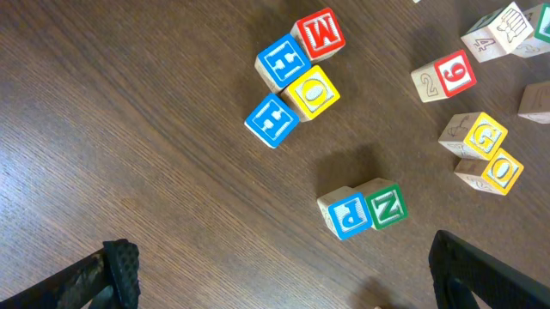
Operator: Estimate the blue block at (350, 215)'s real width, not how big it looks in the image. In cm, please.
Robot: About 2.9 cm across.
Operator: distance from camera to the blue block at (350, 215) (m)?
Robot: It's roughly 0.216 m from the lens.
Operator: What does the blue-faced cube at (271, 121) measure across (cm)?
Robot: Close to 3.0 cm.
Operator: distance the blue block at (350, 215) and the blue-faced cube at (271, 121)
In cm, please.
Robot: It's about 9.4 cm.
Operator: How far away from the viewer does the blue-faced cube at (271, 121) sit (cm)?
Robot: The depth is 20.5 cm.
